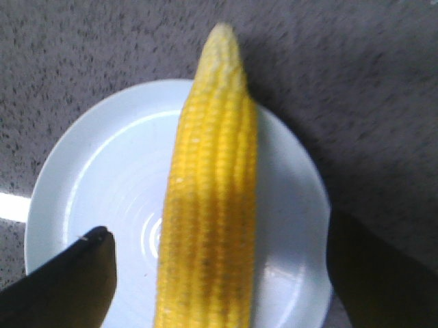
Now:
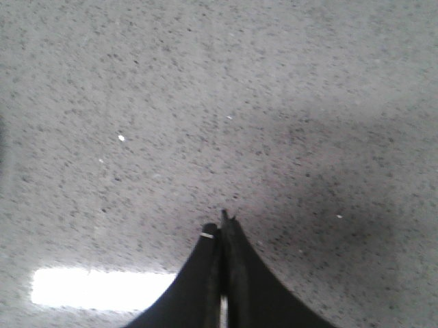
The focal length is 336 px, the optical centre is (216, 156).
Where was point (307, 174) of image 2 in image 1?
out of view
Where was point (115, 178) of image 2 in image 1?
out of view
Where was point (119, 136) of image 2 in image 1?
out of view
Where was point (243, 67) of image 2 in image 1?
out of view
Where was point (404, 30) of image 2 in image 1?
out of view
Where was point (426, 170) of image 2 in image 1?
out of view
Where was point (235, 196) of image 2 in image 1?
out of view
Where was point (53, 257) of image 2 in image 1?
out of view
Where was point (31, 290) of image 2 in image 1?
out of view
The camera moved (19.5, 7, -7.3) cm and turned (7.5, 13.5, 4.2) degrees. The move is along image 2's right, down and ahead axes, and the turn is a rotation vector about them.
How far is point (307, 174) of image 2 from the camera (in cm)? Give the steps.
In image 1: out of view, so can't triangulate
Depth ≈ 25.0 cm
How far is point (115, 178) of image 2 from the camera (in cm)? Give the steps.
In image 1: out of view, so can't triangulate
Depth ≈ 25.3 cm
